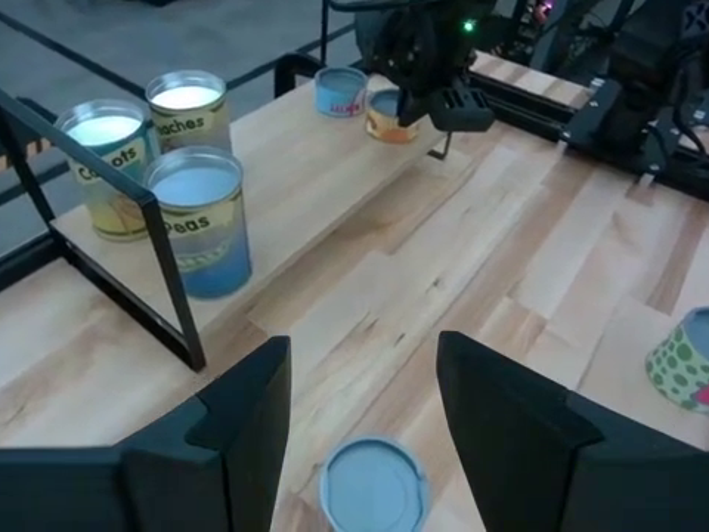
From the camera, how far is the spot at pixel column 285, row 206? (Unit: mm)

463 millimeters from the camera.

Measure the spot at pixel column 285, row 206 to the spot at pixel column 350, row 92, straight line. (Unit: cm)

Best guess: 19.6 centimeters.

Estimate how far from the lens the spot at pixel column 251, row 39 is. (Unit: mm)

Estimated at 2864 millimeters.

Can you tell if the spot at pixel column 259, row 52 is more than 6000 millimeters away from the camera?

No

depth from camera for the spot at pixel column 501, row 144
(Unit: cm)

Its depth is about 65.6 centimeters.

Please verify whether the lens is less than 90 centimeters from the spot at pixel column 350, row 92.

Yes

